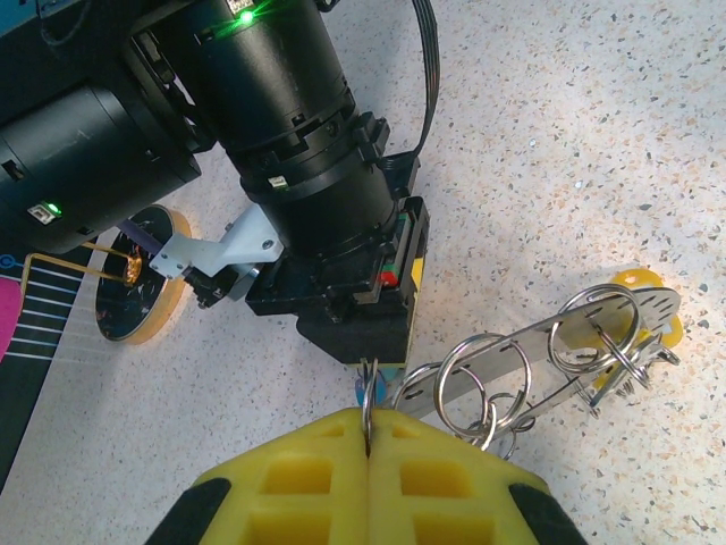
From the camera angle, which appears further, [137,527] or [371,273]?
[137,527]

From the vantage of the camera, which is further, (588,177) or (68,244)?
(588,177)

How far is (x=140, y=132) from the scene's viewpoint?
0.138 meters

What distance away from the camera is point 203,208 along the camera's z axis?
46.6 centimetres

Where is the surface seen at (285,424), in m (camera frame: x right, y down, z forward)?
(-0.056, 0.110, 0.318)

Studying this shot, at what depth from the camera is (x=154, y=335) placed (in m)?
0.452

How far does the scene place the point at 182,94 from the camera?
0.152 metres

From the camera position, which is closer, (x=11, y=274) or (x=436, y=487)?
(x=436, y=487)

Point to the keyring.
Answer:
[558, 353]

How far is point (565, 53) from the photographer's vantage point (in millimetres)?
271

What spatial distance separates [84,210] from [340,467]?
128mm

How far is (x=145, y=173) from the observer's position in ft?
0.480

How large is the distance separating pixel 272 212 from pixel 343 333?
6.6 centimetres

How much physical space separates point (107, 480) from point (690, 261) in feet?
1.670

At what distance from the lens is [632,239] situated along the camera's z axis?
0.723 feet

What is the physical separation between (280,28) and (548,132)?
0.186 metres

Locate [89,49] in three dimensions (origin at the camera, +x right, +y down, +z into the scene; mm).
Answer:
(-77, -63, 123)

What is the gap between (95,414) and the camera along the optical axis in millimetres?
479
